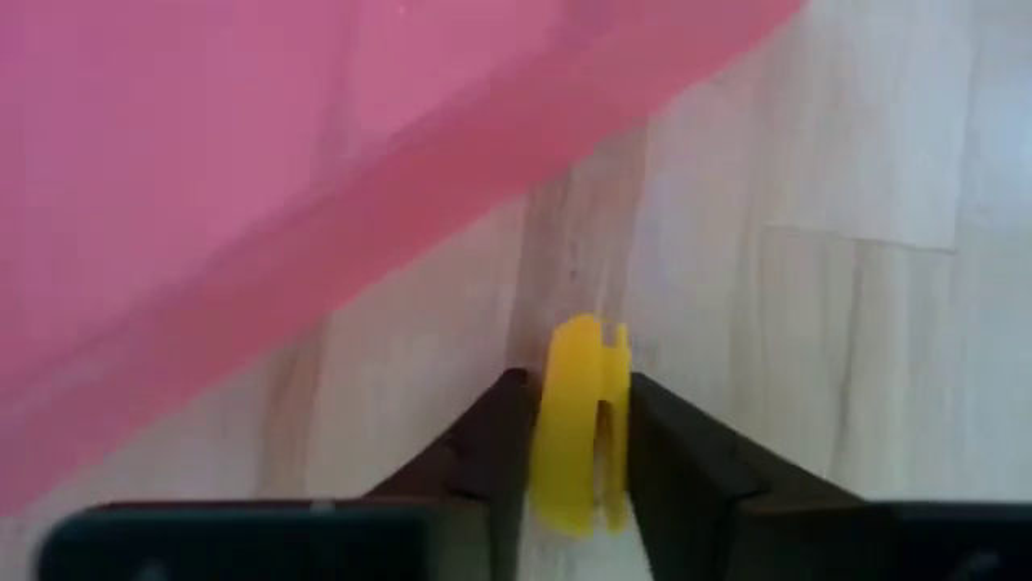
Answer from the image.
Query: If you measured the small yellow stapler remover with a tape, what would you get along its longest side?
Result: ~0.037 m
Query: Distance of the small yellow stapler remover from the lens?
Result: ~0.085 m
